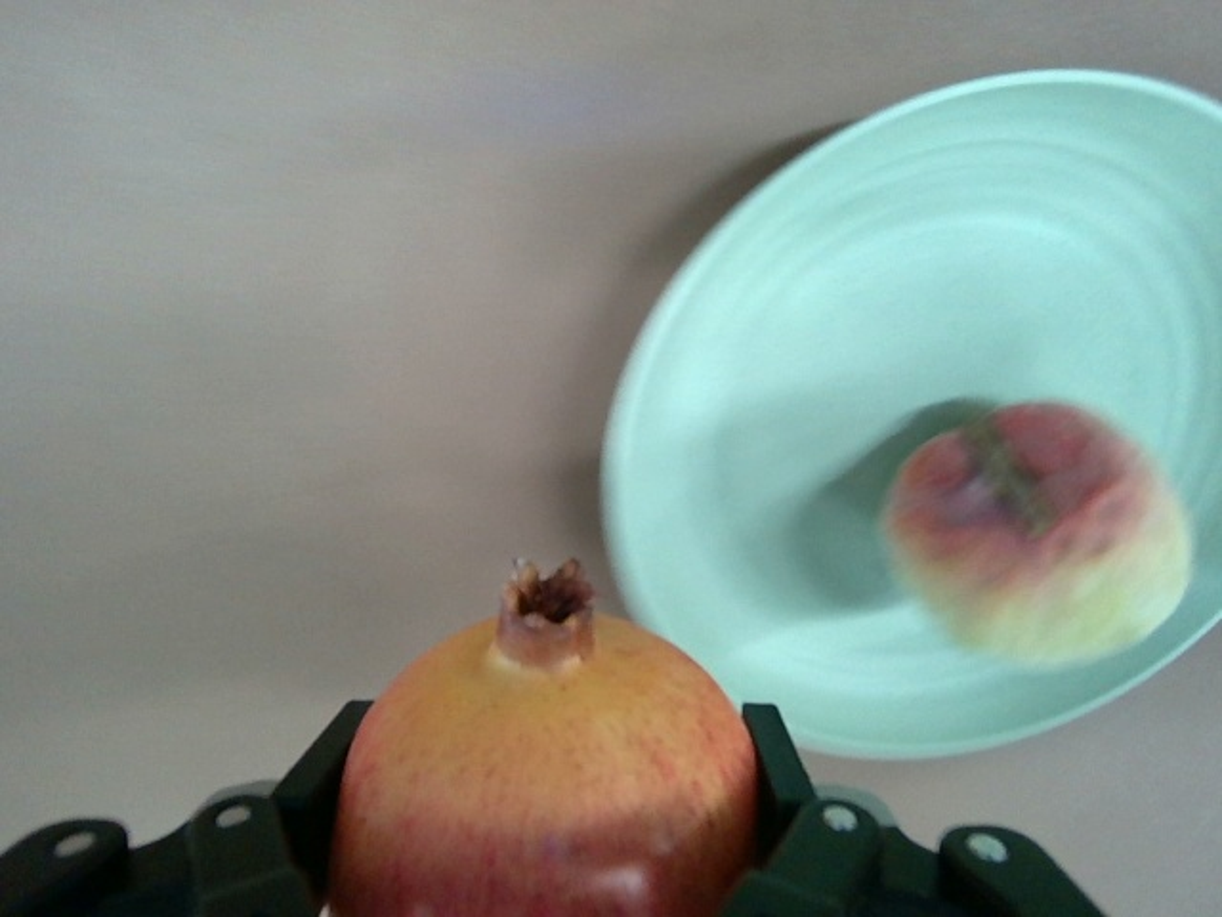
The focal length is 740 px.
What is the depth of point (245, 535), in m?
0.260
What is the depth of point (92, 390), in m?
0.238
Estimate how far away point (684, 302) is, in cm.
21.2
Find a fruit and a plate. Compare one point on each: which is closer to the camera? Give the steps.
Fruit: pixel (554, 765), depth ≈ 10.9 cm
Plate: pixel (999, 239), depth ≈ 22.9 cm
Depths: 10.9 < 22.9
Closer: fruit
